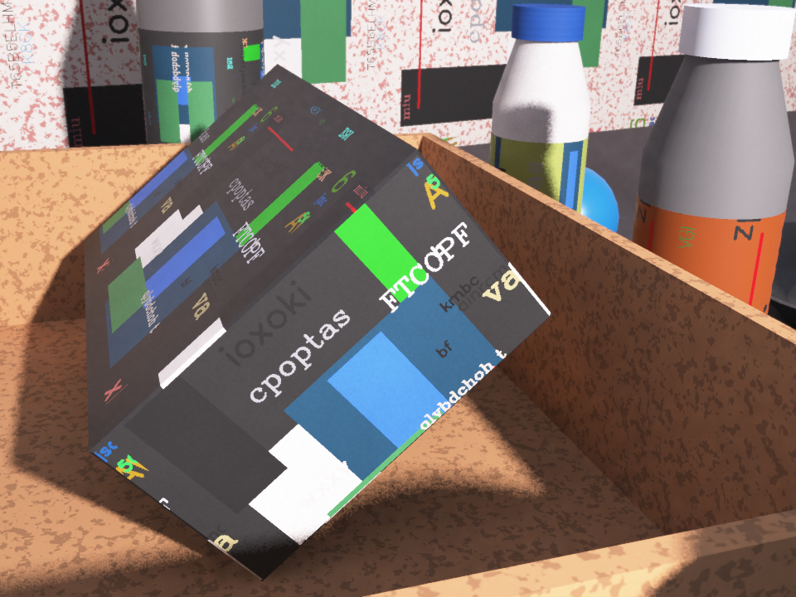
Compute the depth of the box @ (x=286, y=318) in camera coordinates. about 20.4 cm
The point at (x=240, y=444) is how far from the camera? about 21.2 cm
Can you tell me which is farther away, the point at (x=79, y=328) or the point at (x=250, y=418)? the point at (x=79, y=328)
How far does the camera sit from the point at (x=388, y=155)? about 20.8 cm
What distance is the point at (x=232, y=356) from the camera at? about 20.3 cm
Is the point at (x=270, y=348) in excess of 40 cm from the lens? no
